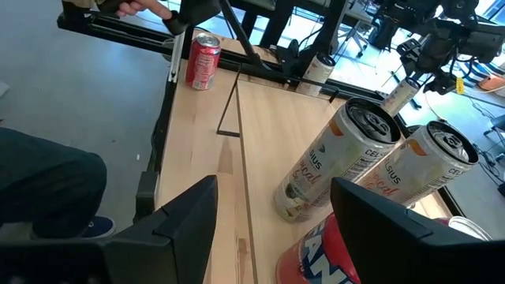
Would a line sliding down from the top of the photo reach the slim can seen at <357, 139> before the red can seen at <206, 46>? no
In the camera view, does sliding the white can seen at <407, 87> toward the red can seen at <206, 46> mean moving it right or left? left
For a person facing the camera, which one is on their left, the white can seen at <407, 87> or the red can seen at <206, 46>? the white can
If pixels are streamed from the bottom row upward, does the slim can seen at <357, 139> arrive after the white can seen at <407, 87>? no
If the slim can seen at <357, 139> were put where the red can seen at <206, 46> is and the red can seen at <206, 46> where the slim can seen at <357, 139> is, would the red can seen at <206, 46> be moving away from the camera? no
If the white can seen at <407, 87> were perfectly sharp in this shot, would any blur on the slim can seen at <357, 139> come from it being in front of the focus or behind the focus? in front of the focus
